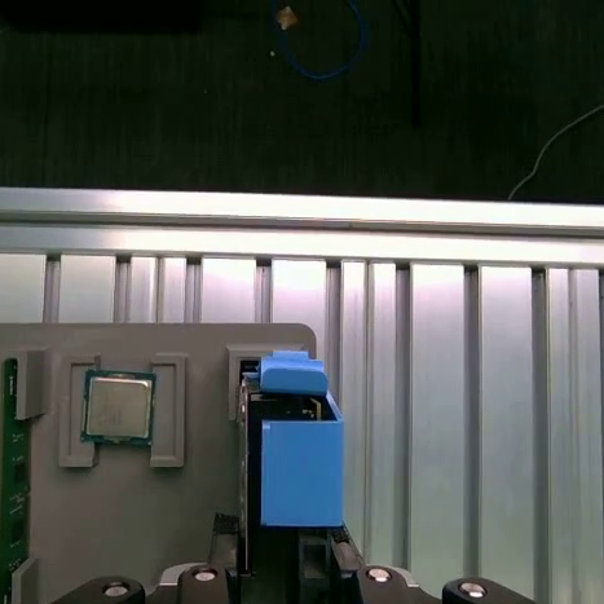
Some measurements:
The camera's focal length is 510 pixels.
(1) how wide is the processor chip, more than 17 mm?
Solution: Yes
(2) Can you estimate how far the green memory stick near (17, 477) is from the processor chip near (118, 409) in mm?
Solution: 62
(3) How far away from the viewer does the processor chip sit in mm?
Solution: 264
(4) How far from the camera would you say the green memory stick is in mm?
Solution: 261
